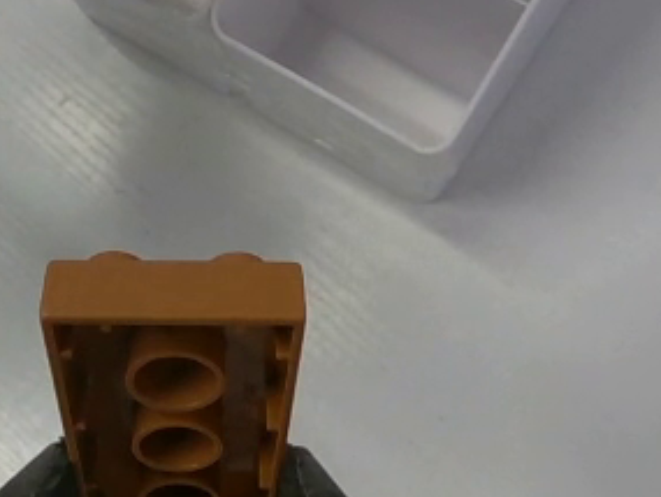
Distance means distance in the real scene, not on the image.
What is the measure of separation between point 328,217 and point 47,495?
0.883ft

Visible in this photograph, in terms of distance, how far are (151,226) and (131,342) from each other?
27.2 cm

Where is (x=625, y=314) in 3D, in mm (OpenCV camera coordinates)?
(109, 26, 356)

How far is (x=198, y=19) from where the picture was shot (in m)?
0.320

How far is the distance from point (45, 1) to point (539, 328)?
257mm

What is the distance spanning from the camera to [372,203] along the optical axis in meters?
0.375

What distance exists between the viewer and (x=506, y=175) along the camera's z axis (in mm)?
372

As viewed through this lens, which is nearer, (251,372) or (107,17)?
(251,372)

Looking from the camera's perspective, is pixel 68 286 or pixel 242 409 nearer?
pixel 68 286

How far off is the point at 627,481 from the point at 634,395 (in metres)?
0.032

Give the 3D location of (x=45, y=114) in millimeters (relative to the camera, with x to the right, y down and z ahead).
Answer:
(-126, -59, 399)

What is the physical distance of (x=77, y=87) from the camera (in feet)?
1.312

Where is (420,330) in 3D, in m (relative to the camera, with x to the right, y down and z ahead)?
(0.034, 0.033, 0.362)

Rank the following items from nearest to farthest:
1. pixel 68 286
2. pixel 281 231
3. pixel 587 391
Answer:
pixel 68 286 → pixel 587 391 → pixel 281 231

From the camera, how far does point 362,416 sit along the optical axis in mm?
356

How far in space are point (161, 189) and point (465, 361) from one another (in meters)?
0.144

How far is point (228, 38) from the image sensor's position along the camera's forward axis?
0.318 metres

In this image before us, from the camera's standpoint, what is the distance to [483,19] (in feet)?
1.022

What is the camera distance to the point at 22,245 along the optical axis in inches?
15.21

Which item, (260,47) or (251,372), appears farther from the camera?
(260,47)

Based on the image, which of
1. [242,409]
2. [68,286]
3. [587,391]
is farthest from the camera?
[587,391]

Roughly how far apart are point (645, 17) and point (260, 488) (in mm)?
302

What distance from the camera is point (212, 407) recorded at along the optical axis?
0.127 metres
